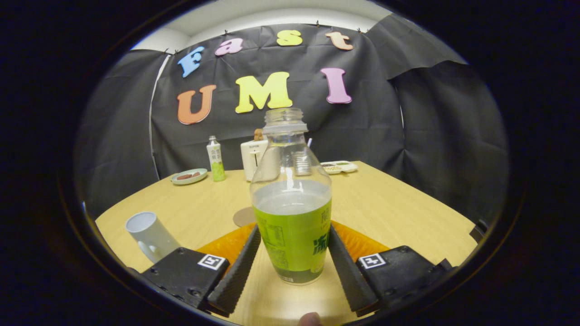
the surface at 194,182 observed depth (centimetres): 55
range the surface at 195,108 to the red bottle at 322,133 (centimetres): can't see any red bottle
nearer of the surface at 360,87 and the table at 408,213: table at 408,213
